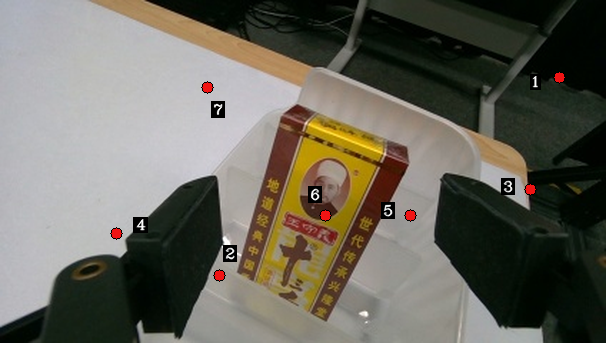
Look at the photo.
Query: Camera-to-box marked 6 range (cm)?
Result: 15
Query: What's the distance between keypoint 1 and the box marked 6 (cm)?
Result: 233
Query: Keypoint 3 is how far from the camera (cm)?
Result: 125
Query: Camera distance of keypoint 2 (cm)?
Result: 16
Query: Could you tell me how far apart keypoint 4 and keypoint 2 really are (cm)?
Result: 11
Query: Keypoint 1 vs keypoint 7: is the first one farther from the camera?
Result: yep
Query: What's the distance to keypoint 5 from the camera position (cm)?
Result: 22
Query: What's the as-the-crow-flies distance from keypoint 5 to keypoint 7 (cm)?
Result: 24
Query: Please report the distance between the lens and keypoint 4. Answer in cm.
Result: 22
